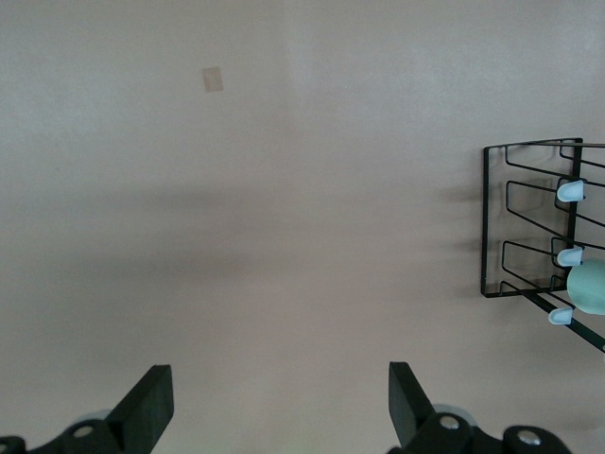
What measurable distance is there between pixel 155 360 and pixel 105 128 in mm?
359

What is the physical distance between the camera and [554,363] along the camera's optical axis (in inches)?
23.18

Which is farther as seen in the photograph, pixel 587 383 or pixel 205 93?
pixel 587 383

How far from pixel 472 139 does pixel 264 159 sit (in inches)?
11.27

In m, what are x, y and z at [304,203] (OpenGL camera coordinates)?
(-0.001, 0.039, -0.520)

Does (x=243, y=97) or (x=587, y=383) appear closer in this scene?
(x=243, y=97)

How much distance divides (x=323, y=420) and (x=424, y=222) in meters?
0.369

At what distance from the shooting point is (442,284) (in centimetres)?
55.2

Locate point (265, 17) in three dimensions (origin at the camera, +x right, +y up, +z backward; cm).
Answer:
(-5.1, 27.0, -45.9)

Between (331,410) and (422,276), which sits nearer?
(422,276)

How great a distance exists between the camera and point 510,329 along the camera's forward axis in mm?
573

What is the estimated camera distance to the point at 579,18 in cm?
46.2

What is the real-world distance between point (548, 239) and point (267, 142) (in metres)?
0.432

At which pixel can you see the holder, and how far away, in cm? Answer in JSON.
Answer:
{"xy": [525, 237], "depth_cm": 53.5}

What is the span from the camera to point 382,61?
0.473 m

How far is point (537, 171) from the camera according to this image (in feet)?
1.673

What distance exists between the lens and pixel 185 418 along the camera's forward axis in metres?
0.610

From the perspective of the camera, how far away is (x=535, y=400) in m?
0.606
